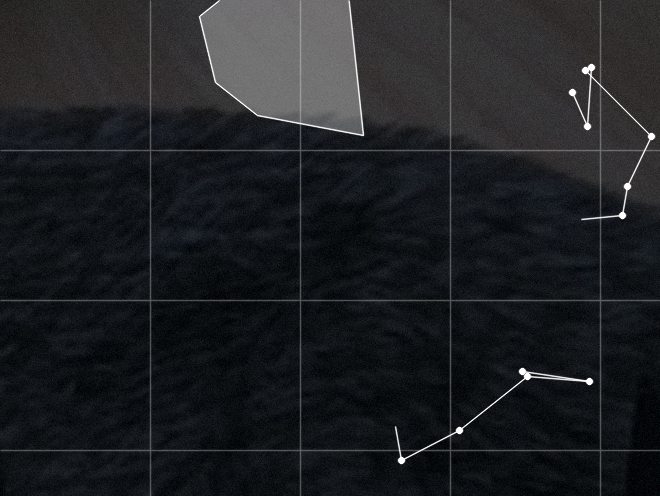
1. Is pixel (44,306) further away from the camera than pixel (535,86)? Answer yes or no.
no
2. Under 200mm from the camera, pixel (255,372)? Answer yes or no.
yes
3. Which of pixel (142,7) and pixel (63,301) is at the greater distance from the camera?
pixel (142,7)
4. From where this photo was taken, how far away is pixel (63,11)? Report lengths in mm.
approx. 203mm
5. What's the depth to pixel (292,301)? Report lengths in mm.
approx. 151mm
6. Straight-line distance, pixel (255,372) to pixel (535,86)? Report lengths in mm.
approx. 95mm
